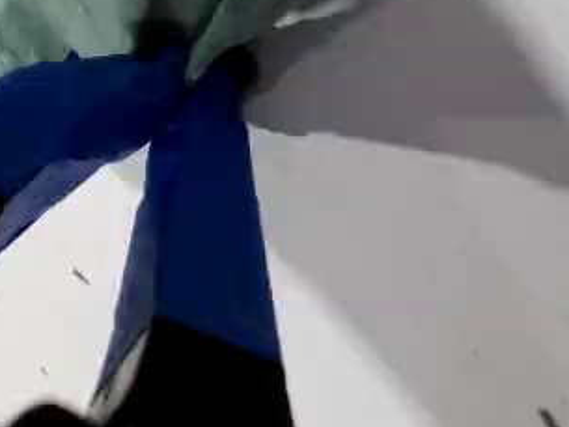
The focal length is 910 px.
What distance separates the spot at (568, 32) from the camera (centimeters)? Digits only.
11

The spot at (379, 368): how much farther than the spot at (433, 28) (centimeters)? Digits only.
4

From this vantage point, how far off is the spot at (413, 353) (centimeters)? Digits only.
16

